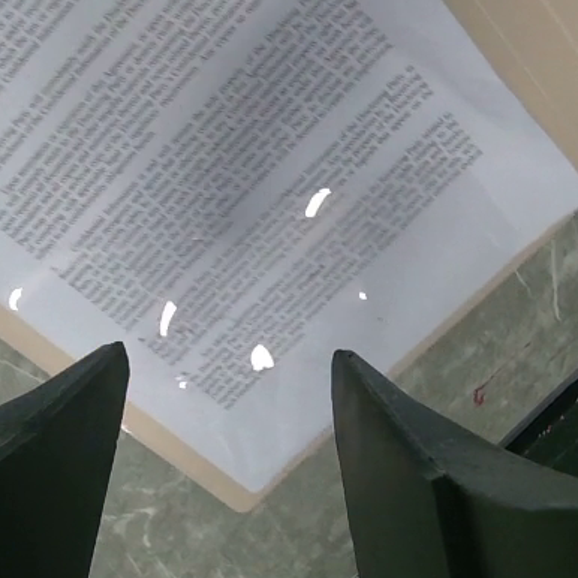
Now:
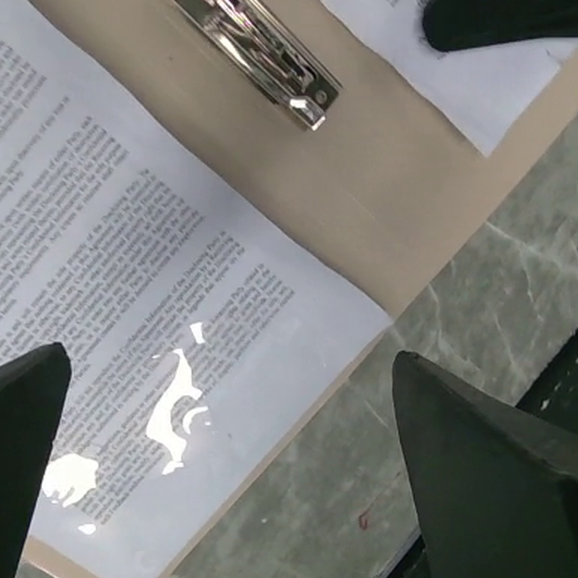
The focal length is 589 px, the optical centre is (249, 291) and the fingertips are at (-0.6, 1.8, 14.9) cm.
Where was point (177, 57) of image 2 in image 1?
out of view
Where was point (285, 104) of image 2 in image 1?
out of view
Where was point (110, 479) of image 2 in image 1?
[240, 360]
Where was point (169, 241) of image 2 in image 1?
[344, 74]
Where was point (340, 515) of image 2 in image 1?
[455, 387]
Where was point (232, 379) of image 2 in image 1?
[394, 253]
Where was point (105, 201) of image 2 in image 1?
[273, 14]
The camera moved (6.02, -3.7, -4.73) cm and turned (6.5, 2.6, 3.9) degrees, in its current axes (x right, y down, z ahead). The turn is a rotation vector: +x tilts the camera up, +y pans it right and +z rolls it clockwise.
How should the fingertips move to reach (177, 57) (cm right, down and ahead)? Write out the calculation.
In image 1: out of view, so can't triangulate
Estimated depth ≈ 27.4 cm
Right of the camera = (x − centre x) × depth ÷ focal length = (177 − 249) × 27.4 ÷ 589 = -3.3 cm
Down from the camera = (y − centre y) × depth ÷ focal length = (57 − 291) × 27.4 ÷ 589 = -10.9 cm
From the fingertips = (right, down, depth) − fingertips = (-3.3, -10.9, 27.4) − (-0.6, 1.8, 14.9) = (-2.7, -12.7, 12.5) cm
If I closed now, would that point be between the fingertips? no
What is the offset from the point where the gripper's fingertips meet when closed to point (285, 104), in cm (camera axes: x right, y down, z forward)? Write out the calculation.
In image 1: out of view, so can't triangulate
Estimated depth ≈ 28.6 cm
Right of the camera = (x − centre x) × depth ÷ focal length = (285 − 249) × 28.6 ÷ 589 = 1.7 cm
Down from the camera = (y − centre y) × depth ÷ focal length = (104 − 291) × 28.6 ÷ 589 = -9.1 cm
From the fingertips = (right, down, depth) − fingertips = (1.7, -9.1, 28.6) − (-0.6, 1.8, 14.9) = (2.3, -10.9, 13.7) cm
If I closed now, would that point be between the fingertips? no
